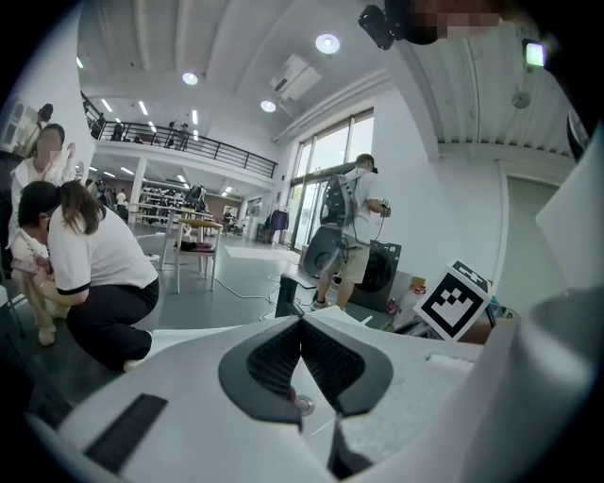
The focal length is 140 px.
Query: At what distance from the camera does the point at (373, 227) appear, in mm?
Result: around 2450 mm
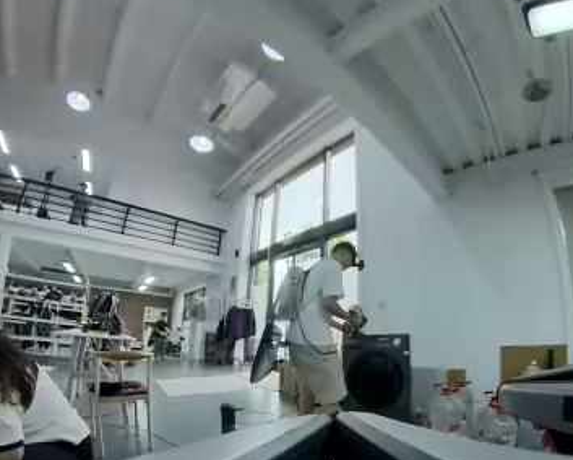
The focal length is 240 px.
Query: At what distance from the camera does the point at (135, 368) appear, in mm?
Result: around 3808 mm
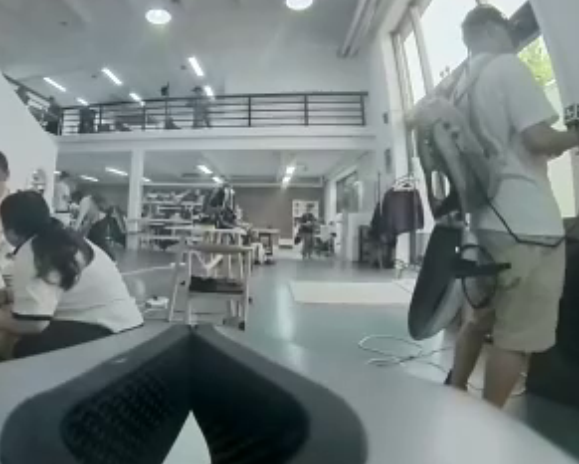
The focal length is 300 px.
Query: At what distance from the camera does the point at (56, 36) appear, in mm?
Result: around 4425 mm
